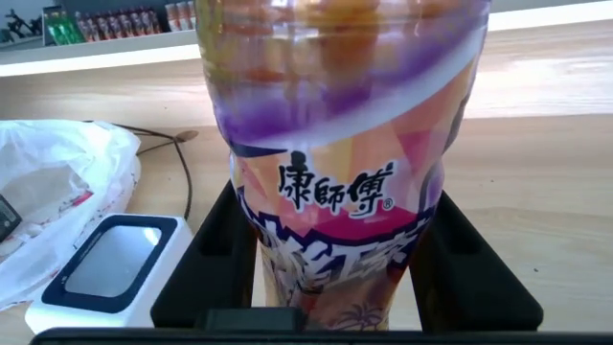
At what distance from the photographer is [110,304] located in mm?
231

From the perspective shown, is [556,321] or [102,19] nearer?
[556,321]

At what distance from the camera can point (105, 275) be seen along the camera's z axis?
0.254 m

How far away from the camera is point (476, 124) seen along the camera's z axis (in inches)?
20.01

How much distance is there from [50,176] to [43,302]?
1.146 ft

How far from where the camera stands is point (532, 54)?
1.477 feet

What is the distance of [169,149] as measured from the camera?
0.592 metres

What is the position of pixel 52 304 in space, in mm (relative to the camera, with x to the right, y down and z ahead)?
(-194, 102, 238)

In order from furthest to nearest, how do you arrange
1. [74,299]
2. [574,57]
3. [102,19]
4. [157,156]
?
[102,19], [157,156], [574,57], [74,299]

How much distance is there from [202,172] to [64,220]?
7.62 inches

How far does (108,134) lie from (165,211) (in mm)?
167

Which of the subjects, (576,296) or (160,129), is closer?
(576,296)

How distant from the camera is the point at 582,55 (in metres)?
0.440

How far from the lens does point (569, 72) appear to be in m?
0.454

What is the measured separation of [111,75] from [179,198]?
367 millimetres

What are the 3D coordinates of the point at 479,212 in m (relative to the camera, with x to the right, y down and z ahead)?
(0.195, 0.046, 0.354)

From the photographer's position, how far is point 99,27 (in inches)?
76.81

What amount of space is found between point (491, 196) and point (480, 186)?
0.072 ft

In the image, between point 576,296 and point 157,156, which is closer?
point 576,296

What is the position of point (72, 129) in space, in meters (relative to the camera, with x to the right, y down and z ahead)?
(-0.372, -0.065, 0.496)

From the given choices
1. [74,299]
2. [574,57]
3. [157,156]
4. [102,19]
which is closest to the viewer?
[74,299]

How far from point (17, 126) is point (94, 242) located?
0.342 metres

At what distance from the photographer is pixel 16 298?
0.310 metres
